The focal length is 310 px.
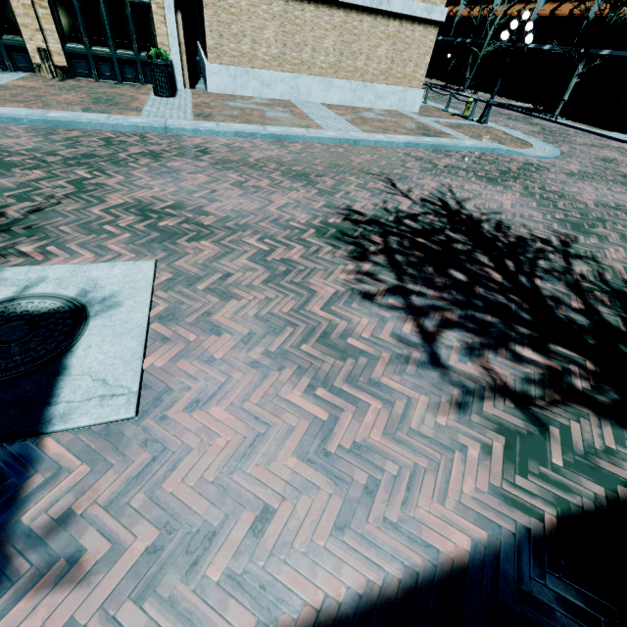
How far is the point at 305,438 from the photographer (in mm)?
2271

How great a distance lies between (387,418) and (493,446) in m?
0.82

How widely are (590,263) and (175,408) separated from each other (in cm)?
628

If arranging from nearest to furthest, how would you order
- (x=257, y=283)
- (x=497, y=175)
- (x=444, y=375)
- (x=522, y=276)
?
(x=444, y=375) < (x=257, y=283) < (x=522, y=276) < (x=497, y=175)

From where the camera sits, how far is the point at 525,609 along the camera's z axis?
1.70m

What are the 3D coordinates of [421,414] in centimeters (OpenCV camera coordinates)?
(88, 82, 254)

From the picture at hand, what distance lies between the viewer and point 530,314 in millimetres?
3758

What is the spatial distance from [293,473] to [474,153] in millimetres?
11437

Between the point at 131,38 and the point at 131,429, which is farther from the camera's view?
the point at 131,38

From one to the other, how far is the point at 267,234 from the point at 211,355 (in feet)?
7.52

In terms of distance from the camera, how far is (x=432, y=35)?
1291 cm

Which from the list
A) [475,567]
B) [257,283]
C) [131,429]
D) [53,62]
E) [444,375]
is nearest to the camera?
[475,567]

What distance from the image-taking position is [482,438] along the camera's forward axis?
96.1 inches

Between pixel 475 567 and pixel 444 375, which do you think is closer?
pixel 475 567

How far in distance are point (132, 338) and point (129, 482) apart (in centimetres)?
125

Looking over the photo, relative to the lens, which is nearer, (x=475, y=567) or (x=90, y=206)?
(x=475, y=567)

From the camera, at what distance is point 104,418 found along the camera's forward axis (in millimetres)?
2193

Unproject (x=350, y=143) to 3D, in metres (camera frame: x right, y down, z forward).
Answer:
(1.05, -4.87, 8.98)

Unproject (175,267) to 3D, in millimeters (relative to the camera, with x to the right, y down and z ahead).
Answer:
(-1587, -525, 3615)

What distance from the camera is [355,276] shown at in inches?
154

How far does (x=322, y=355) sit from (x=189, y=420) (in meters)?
1.23

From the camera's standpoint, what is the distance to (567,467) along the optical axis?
7.70ft

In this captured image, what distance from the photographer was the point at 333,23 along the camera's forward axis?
11.8 m
